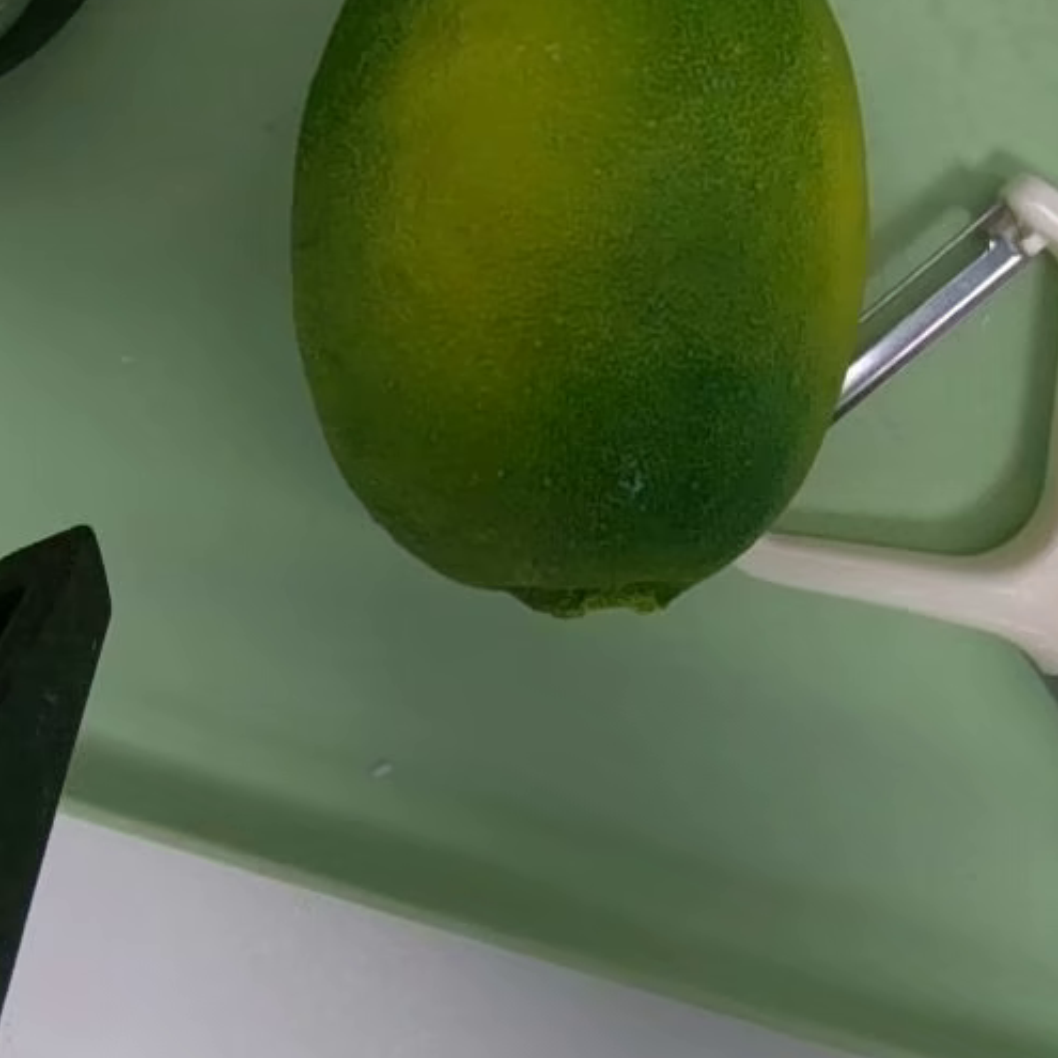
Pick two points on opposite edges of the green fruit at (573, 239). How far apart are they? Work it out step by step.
Actual span ~ 6.0 cm
Endpoints: (293, 239), (864, 239)
Span in the image = 864 - 293 = 571 px
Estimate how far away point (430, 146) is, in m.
0.13
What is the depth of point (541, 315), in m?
0.13
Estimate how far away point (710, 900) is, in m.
0.22
